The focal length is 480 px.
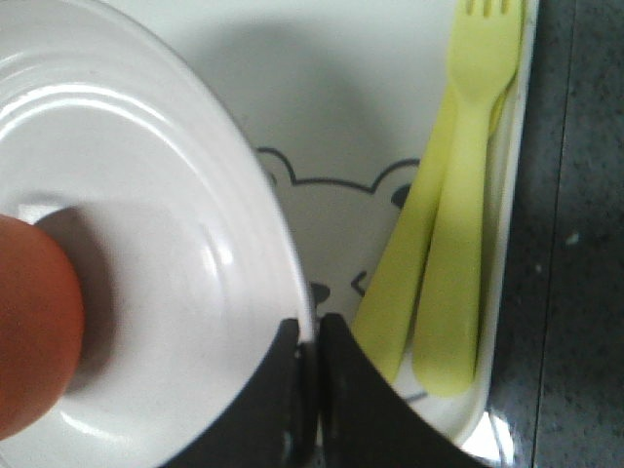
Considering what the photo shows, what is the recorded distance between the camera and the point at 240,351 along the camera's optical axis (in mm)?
144

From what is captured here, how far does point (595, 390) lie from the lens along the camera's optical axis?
0.549 ft

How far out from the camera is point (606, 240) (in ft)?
0.559

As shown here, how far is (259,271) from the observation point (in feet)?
0.453

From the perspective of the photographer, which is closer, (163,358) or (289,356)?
(289,356)

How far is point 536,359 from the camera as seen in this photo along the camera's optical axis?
0.175m

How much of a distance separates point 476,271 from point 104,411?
13.7 centimetres

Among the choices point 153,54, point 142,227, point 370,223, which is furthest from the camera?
point 370,223

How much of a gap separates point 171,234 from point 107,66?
53mm

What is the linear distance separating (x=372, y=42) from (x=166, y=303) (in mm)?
136

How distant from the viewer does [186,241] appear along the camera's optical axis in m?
0.149

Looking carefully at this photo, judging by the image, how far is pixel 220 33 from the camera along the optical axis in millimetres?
235

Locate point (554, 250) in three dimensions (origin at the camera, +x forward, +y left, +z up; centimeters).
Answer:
(17.6, -8.9, -1.0)

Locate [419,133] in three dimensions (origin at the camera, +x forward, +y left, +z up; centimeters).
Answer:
(19.4, -4.5, 3.6)

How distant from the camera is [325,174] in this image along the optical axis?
208 millimetres

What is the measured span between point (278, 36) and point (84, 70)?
10.1cm

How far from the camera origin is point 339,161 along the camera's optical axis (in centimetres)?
20.6

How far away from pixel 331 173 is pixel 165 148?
81 mm

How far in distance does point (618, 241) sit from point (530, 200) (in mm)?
31

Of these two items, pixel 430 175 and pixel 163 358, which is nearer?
pixel 163 358

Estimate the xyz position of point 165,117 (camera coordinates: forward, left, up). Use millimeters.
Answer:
(143, 43, 31)

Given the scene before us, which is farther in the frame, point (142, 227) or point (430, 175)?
point (430, 175)

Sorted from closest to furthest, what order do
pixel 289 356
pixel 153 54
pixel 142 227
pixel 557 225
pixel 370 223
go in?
1. pixel 289 356
2. pixel 153 54
3. pixel 142 227
4. pixel 557 225
5. pixel 370 223
